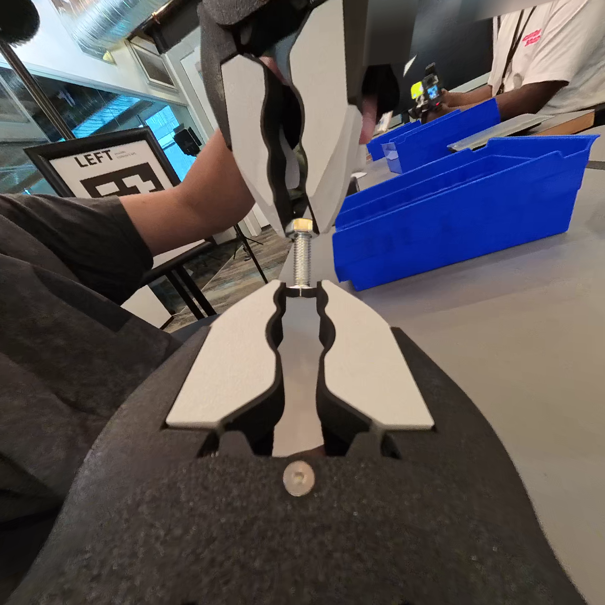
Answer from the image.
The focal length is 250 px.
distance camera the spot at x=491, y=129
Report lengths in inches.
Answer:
The camera is 27.5 in from the spot at x=491, y=129.
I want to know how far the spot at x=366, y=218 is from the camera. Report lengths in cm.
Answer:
The spot at x=366, y=218 sits about 51.3 cm away.
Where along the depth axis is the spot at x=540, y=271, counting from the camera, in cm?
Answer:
It's 27.5 cm away.
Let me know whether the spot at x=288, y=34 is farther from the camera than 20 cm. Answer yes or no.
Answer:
No
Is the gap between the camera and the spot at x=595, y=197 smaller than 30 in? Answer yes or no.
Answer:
Yes
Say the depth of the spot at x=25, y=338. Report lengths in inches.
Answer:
9.8 in from the camera.
